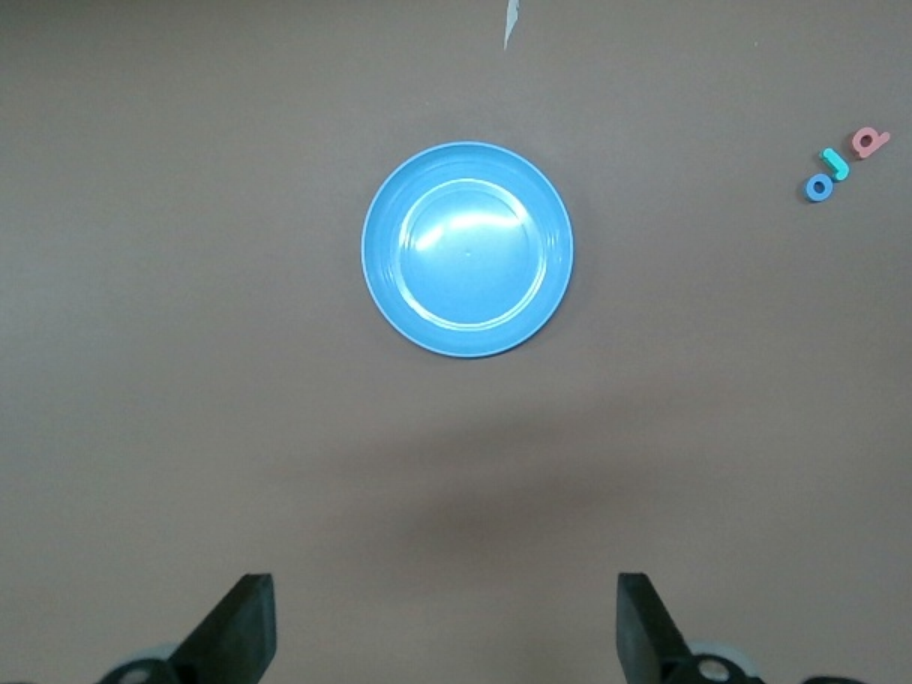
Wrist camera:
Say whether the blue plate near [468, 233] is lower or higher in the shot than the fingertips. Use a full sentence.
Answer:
In the shot, the blue plate near [468, 233] appears higher than the fingertips.
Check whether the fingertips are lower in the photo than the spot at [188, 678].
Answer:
No.
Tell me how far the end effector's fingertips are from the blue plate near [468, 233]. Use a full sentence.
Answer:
The separation between the fingertips and the blue plate measures 43.4 cm.
